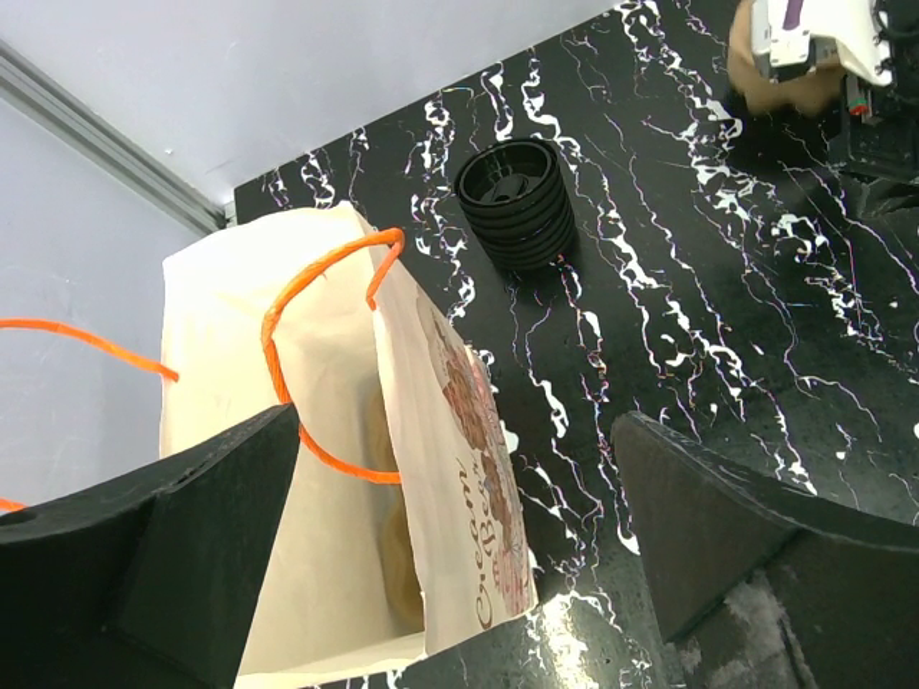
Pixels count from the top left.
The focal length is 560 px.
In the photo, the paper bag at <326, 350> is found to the left of the gripper.
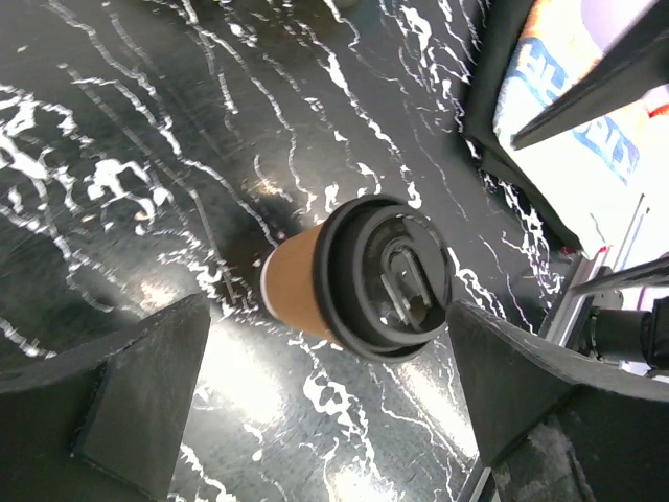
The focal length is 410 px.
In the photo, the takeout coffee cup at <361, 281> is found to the right of the gripper.
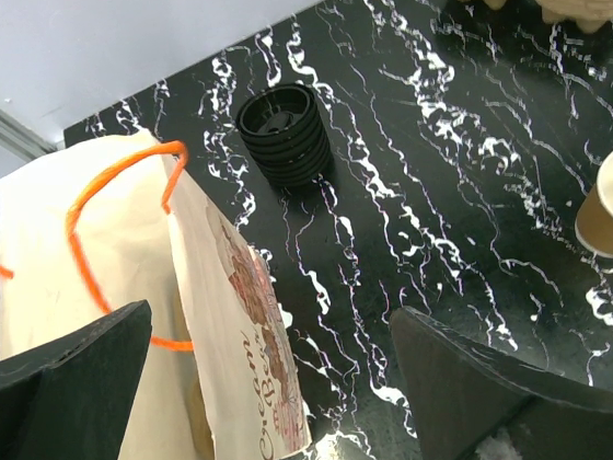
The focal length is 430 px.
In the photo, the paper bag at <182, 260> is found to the left of the gripper.
